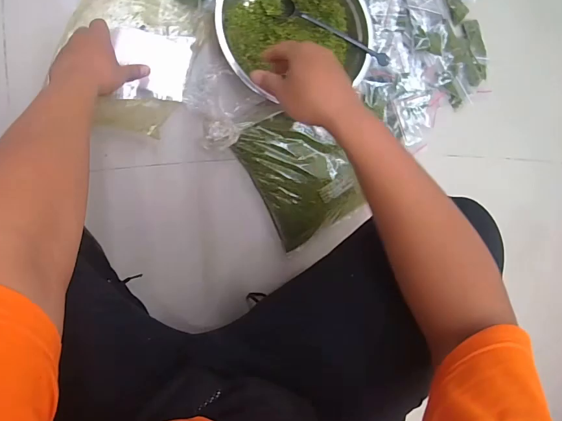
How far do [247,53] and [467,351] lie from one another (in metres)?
0.446

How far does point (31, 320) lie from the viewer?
16.2 cm

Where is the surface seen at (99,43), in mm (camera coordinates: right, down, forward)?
(-201, -204, 409)

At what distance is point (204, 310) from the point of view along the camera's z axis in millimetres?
646

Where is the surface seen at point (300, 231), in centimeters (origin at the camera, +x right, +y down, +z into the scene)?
(3.2, 3.3, 63.6)

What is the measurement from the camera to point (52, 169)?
24.1 centimetres

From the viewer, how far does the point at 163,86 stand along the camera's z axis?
523 mm

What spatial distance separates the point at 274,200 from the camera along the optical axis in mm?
603

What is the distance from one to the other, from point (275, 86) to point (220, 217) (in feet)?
0.884

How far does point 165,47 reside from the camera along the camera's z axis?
1.688 ft

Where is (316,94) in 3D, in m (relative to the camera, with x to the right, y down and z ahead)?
(0.037, -0.107, 0.364)

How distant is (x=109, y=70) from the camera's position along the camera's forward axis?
15.98 inches

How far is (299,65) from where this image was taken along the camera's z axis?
38.1 cm

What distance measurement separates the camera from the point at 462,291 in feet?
1.005
